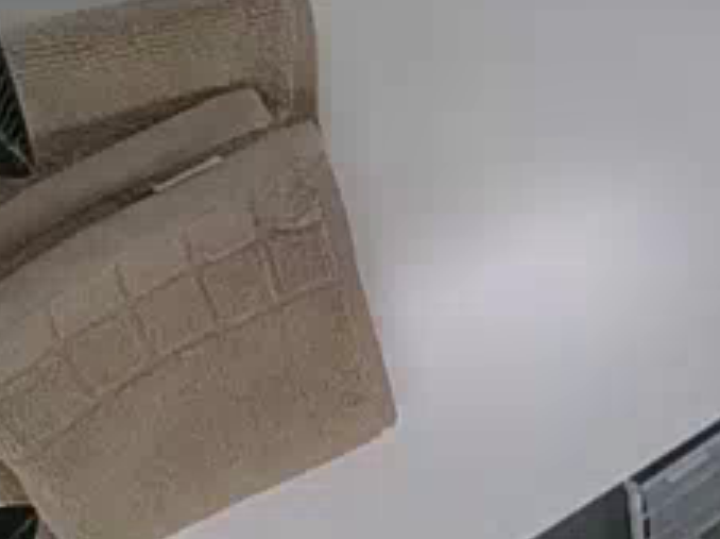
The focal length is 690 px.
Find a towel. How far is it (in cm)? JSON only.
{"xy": [173, 326], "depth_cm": 28.0}
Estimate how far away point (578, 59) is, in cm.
34.5
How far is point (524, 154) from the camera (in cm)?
35.7
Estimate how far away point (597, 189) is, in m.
0.385
